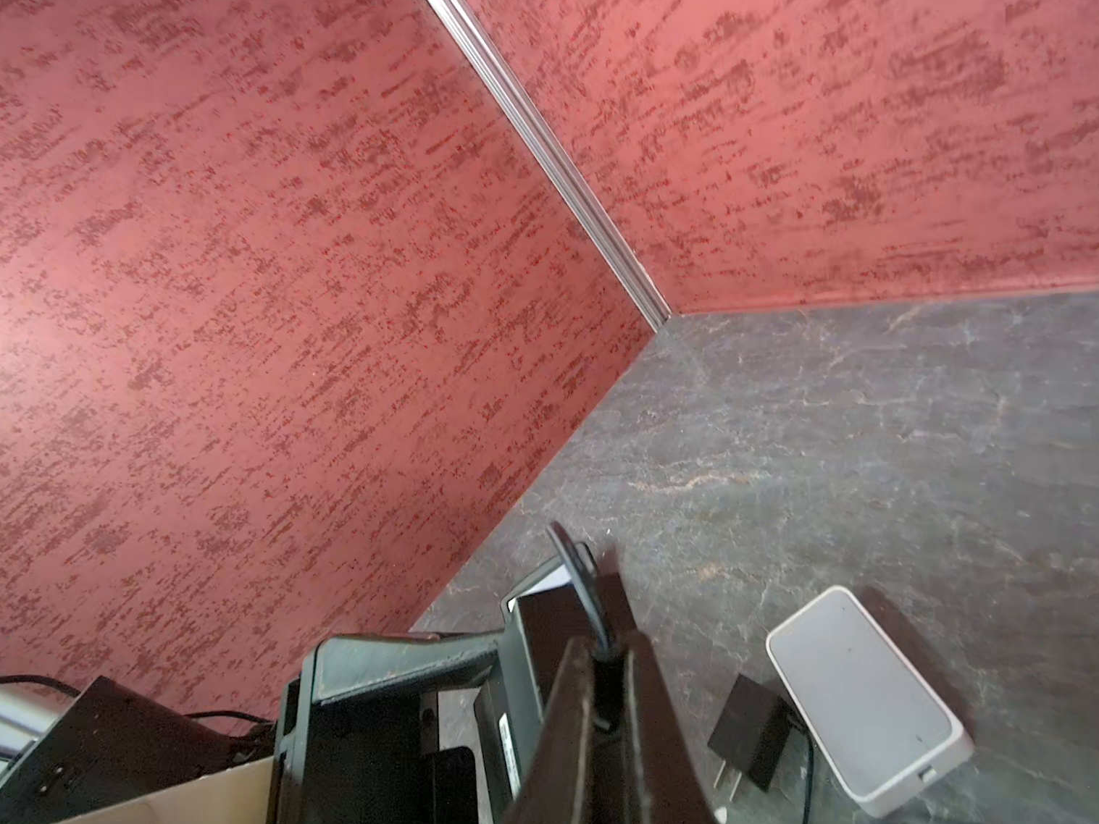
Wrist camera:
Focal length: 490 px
> Suppose the planner flips the frame vertically. Which side, left or right, holds the black adapter?
(a) right
(b) left
(a) right
> Suppose you trimmed away the right half of the picture. Would most of the white box at <864, 690> remain?
(a) no
(b) yes
(a) no
